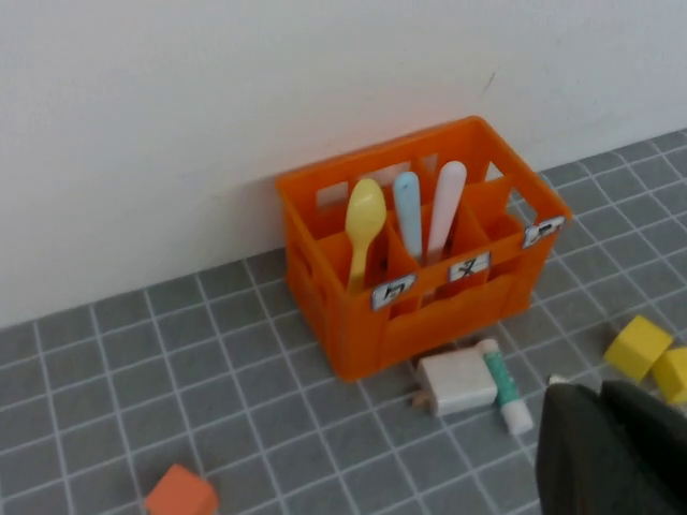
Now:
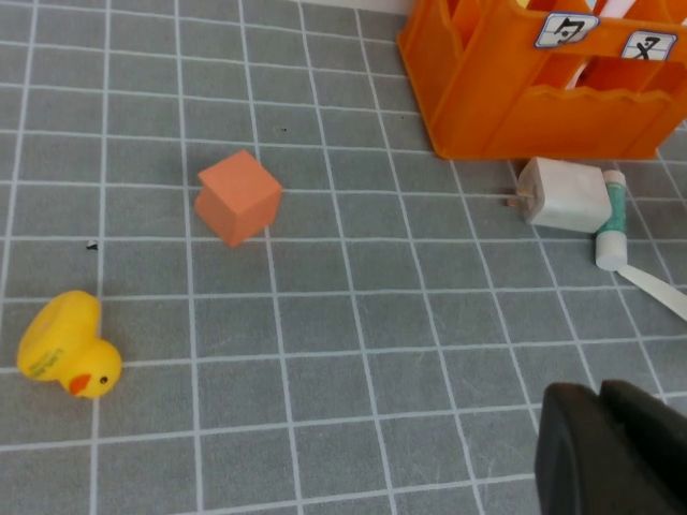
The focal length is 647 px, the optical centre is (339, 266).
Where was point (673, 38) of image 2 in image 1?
[487, 252]
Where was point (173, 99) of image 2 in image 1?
[112, 417]
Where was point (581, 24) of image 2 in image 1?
[402, 285]
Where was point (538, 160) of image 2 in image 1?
[424, 363]
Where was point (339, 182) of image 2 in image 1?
[266, 440]
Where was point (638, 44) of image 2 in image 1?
[459, 269]
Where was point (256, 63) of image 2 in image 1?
[173, 351]
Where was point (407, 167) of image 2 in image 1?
[320, 400]
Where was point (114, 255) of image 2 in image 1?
out of view
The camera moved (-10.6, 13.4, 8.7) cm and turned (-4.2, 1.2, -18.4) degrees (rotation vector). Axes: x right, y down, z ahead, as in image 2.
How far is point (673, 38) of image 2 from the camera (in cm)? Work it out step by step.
Same point in image 1: (487, 252)
Lens distortion: small
With the camera's turn undone = (487, 252) rotated by (4.2, -1.2, 18.4) degrees = (478, 251)
Shift in y = 251 - 38 = 213 px
Pixels from centre = 251 - 266 = -15 px
Depth = (focal length · move down - pixels from centre · move ahead) / shift = (647 · 13.4 - (-15) · 8.7) / 213 = (8669.8 - (-130.5)) / 213 = 8800.3 / 213 = 41.3 cm
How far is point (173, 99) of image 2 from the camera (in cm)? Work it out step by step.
Same point in image 1: (112, 417)
Lens distortion: small
With the camera's turn undone = (112, 417) rotated by (4.2, -1.2, 18.4) degrees = (71, 289)
Shift in y = 289 - 99 = 190 px
Pixels from centre = 289 - 266 = 23 px
Depth = (focal length · move down - pixels from centre · move ahead) / shift = (647 · 13.4 - 23 · 8.7) / 190 = (8669.8 - 200.1) / 190 = 8469.7 / 190 = 44.6 cm
